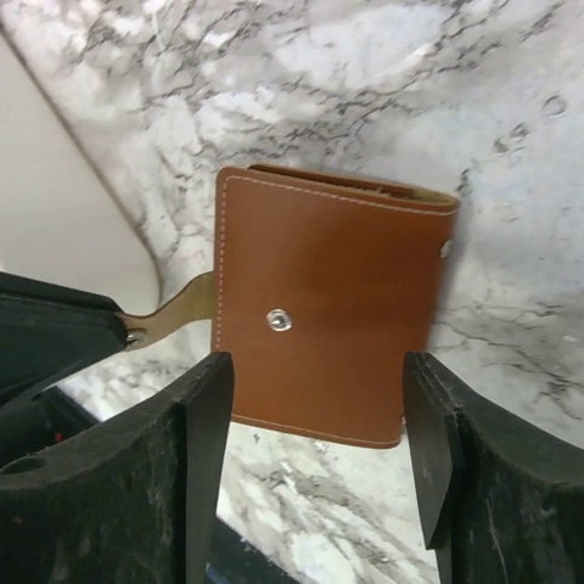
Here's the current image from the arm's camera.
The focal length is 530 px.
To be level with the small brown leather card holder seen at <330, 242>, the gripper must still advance 4.3 centimetres.
